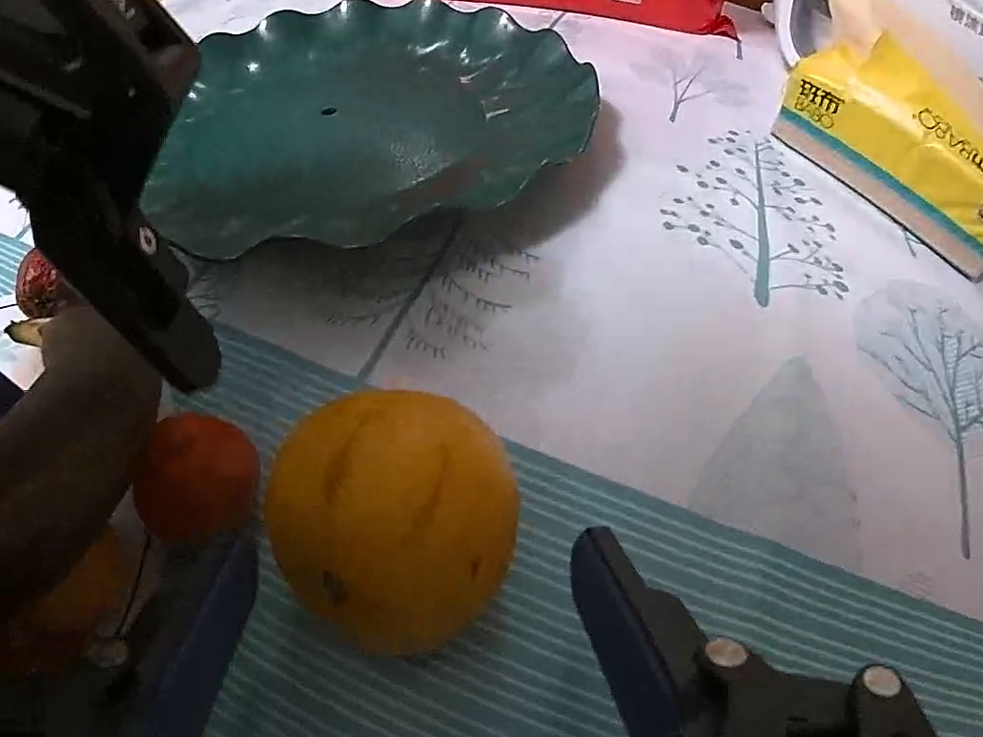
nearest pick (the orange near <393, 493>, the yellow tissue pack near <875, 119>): orange
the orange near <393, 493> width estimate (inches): 2.0
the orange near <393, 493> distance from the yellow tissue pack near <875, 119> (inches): 11.0
